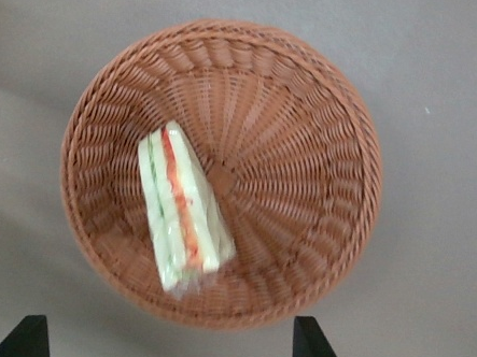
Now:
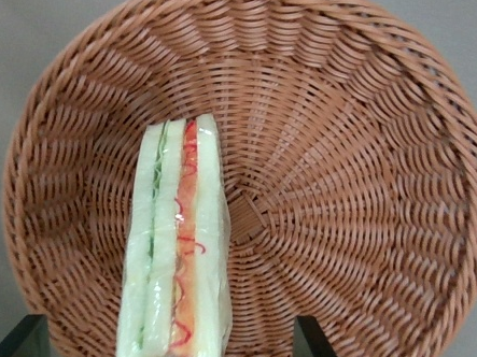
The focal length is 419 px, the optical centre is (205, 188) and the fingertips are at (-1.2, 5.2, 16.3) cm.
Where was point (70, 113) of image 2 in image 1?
[89, 150]
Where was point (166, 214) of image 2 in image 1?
[164, 189]
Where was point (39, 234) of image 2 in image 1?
[97, 233]
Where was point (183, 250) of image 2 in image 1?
[180, 206]
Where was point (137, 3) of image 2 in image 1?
[104, 71]
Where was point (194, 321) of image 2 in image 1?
[197, 242]
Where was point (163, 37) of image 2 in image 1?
[127, 84]
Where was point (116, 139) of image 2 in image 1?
[123, 156]
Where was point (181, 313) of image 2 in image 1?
[188, 240]
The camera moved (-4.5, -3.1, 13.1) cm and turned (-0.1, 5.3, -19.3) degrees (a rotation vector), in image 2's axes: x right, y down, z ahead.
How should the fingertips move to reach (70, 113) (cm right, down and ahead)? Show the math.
In image 1: (89, 150)
Lens distortion: small
Without the rotation = (89, 150) rotated by (0.1, -5.3, 19.3) degrees = (67, 104)
Disparity in y = 104 - 113 = -9 px, too small to triangulate
Estimated depth ≈ 25.6 cm
Right of the camera = (x - centre x) · depth / focal length = (70 - 205) · 25.6 / 419 = -8.2 cm
Down from the camera = (y - centre y) · depth / focal length = (113 - 188) · 25.6 / 419 = -4.6 cm
From the fingertips = (right, down, depth) - fingertips = (-8.2, -4.6, 25.6) - (-1.2, 5.2, 16.3) = (-7.0, -9.8, 9.3) cm
Between the fingers? no
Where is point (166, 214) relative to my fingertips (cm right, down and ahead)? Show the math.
In image 1: (164, 189)
Lens distortion: small
Without the rotation = (164, 189) rotated by (0.1, -5.3, 19.3) degrees = (127, 168)
Disparity in y = 168 - 214 = -46 px
Pixels from centre = 168 - 188 = -20 px
Depth = (focal length · move down - pixels from centre · move ahead) / disparity = (419 · (-3.1) - (-20) · 13.1) / (-46) = (-1298.9 - (-262)) / (-46) = -1036.9 / (-46) = 22.5 cm
Right of the camera = (x - centre x) · depth / focal length = (166 - 205) · 22.5 / 419 = -2.1 cm
Down from the camera = (y - centre y) · depth / focal length = (214 - 188) · 22.5 / 419 = 1.4 cm
From the fingertips = (right, down, depth) - fingertips = (-2.1, 1.4, 22.5) - (-1.2, 5.2, 16.3) = (-0.9, -3.8, 6.2) cm
Between the fingers? no
